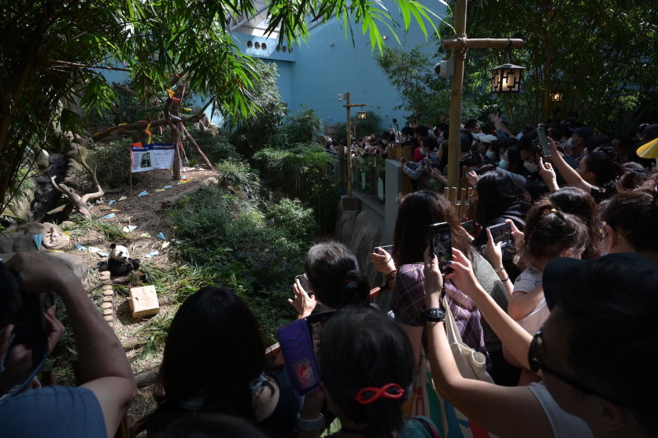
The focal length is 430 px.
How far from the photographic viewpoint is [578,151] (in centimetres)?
480

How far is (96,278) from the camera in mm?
5531

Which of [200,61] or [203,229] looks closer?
[200,61]

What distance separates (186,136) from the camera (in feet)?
34.9

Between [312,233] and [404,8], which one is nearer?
[404,8]

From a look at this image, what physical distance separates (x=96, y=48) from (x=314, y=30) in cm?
2064

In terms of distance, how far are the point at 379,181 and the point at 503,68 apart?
148 inches

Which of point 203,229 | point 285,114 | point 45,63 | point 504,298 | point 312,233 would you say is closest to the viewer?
point 504,298

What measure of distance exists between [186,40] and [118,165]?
7.47 meters

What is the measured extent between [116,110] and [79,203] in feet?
17.6

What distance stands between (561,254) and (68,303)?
161cm

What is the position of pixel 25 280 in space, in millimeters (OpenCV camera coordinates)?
(-720, 145, 1020)

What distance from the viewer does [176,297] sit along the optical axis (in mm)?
5602

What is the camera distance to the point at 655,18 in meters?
7.29

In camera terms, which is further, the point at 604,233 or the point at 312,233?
the point at 312,233

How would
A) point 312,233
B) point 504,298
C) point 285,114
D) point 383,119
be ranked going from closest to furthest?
point 504,298 → point 312,233 → point 285,114 → point 383,119

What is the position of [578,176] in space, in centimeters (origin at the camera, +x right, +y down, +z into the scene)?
(169, -29, 290)

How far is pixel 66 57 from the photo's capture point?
9.03ft

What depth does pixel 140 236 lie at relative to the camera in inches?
280

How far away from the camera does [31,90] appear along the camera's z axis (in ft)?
7.88

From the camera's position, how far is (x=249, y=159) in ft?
44.4

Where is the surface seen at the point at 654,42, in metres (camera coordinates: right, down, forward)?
(5.40, -2.93, 7.13)

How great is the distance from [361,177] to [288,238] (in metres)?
2.33
